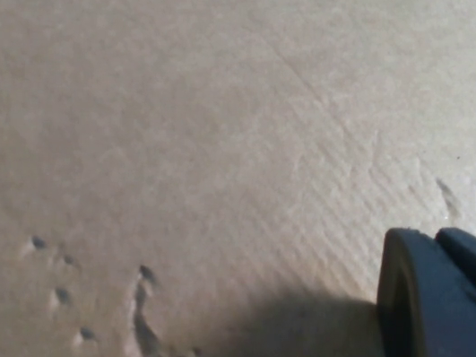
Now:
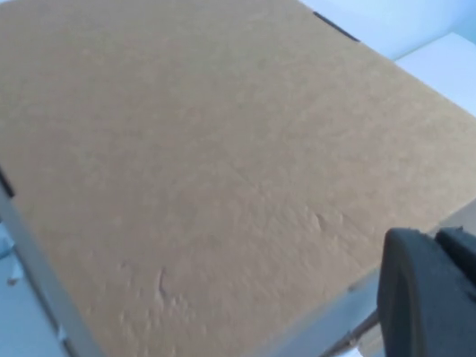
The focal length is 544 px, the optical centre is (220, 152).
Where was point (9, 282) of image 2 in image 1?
out of view
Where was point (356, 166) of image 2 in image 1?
out of view
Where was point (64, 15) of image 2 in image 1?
out of view
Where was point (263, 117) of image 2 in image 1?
out of view
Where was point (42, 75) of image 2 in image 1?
out of view
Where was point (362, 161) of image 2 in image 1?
out of view
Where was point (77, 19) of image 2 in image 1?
out of view
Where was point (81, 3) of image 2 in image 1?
out of view
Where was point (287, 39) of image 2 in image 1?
out of view
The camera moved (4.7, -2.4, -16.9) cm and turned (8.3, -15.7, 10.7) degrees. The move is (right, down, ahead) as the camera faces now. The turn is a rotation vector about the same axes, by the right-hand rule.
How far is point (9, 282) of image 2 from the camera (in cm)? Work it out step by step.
Same point in image 1: out of view, so can't triangulate
Depth ≈ 61.6 cm
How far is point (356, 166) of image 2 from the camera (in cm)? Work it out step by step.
Same point in image 1: out of view, so can't triangulate
Depth ≈ 31.7 cm
